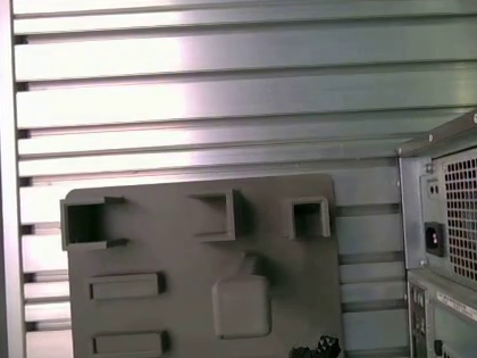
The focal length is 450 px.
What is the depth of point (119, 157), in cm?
37.3
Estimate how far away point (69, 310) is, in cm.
36.5
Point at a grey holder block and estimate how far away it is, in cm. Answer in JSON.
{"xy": [304, 214], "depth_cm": 35.6}
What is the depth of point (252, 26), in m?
0.377
